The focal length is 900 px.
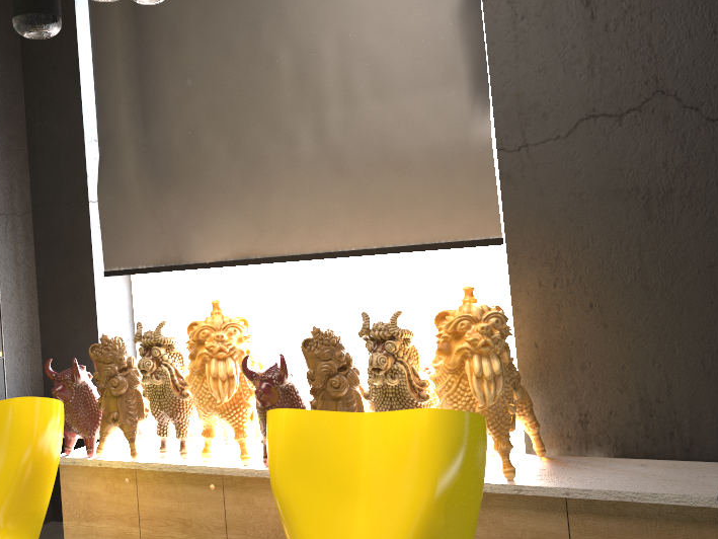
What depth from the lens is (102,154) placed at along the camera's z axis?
4.62 meters

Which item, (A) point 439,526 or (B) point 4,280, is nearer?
(A) point 439,526

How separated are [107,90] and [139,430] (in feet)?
5.74

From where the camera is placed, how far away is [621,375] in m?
3.24

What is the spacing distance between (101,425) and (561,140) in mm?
2252

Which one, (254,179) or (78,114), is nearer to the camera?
(254,179)

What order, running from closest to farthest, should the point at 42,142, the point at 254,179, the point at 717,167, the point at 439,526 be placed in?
the point at 439,526 < the point at 717,167 < the point at 254,179 < the point at 42,142

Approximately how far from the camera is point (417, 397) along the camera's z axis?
10.5ft

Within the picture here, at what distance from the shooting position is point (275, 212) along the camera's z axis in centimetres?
413

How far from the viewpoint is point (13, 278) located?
15.6 ft

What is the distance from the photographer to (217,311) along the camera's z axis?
356 cm

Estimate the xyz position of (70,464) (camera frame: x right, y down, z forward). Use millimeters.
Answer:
(-1264, 851, 3939)

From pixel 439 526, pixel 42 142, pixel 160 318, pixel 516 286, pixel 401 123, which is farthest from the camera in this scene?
pixel 160 318

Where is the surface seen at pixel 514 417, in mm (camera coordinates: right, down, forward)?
(524, 497, 3101)

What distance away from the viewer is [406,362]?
3.19m

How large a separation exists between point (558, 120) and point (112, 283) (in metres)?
2.64

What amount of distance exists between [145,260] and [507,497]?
230 centimetres

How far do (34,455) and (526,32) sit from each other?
2.39 metres

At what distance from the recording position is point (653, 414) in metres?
3.20

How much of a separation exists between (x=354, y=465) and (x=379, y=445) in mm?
93

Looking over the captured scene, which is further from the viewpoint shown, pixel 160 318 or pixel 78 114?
pixel 160 318

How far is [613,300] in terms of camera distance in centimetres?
323

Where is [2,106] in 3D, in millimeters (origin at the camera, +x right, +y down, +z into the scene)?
(-1938, -881, 4735)
